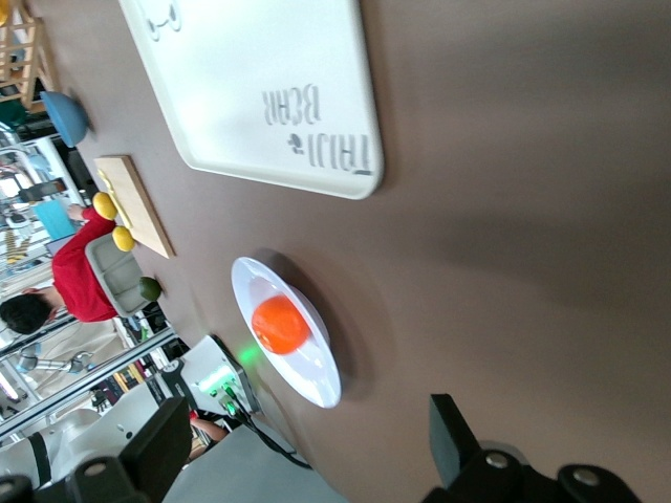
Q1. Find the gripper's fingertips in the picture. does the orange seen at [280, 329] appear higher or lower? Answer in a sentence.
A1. In the picture, the orange seen at [280, 329] appears higher than the gripper's fingertips.

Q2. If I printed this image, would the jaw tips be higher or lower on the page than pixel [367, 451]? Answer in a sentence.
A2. In the image, the jaw tips appear higher than pixel [367, 451].

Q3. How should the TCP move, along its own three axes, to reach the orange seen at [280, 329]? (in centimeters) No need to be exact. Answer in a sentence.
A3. The gripper should go 5 cm to the left, 7 cm down and 31 cm forward.

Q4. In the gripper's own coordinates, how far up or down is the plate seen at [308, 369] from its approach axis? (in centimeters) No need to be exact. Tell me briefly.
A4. It's 14 cm down in the gripper's frame.

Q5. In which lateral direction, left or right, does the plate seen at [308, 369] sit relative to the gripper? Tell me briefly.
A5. Confirmed: left.

